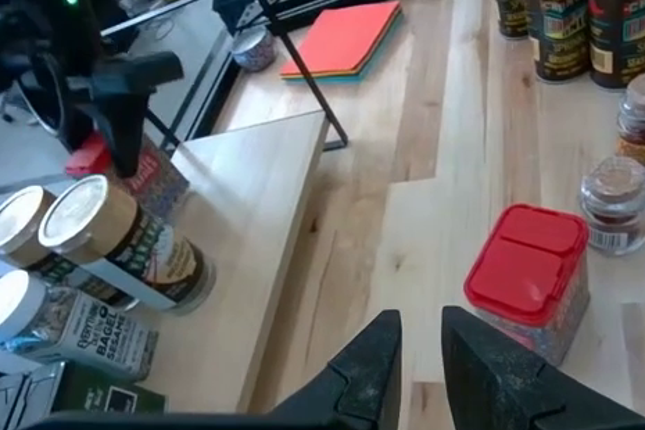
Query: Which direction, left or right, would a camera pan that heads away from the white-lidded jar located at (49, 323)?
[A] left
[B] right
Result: B
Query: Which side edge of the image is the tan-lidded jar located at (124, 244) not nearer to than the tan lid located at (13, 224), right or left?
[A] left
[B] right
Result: A
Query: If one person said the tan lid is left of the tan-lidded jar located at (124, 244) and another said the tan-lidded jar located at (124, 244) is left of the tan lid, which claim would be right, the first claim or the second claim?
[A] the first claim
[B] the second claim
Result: A
